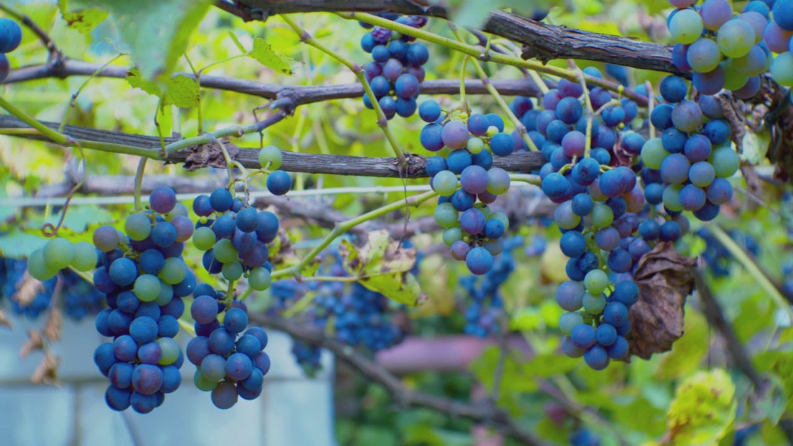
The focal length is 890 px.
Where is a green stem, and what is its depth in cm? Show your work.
Location: (490, 56)
Edge pixels: (336, 13), (645, 98)
Size in the image = sqrt((645 - 336)^2 + (98 - 13)^2) = 320 px
Actual size ≈ 20.0 cm
Distance = focal length * actual size / size in the image = 890 * 20.0 / 320 = 55.6 cm
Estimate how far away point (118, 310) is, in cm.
50.1
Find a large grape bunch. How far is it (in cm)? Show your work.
Location: (232, 260)
Edge pixels: (220, 408), (263, 148)
Size in the image = sqrt((263 - 220)^2 + (408 - 148)^2) = 264 px
Actual size ≈ 14.7 cm
Distance = focal length * actual size / size in the image = 890 * 14.7 / 264 = 49.6 cm
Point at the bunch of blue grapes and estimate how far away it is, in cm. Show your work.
Location: (144, 302)
Edge pixels: (134, 409), (156, 188)
Size in the image = sqrt((156 - 134)^2 + (409 - 188)^2) = 222 px
Actual size ≈ 12.3 cm
Distance = focal length * actual size / size in the image = 890 * 12.3 / 222 = 49.3 cm
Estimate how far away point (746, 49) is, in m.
0.480
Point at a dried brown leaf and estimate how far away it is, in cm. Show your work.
Location: (660, 301)
Edge pixels: (646, 358), (673, 246)
Size in the image = sqrt((673 - 646)^2 + (358 - 246)^2) = 115 px
Actual size ≈ 7.4 cm
Distance = focal length * actual size / size in the image = 890 * 7.4 / 115 = 57.3 cm
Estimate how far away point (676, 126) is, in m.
0.535
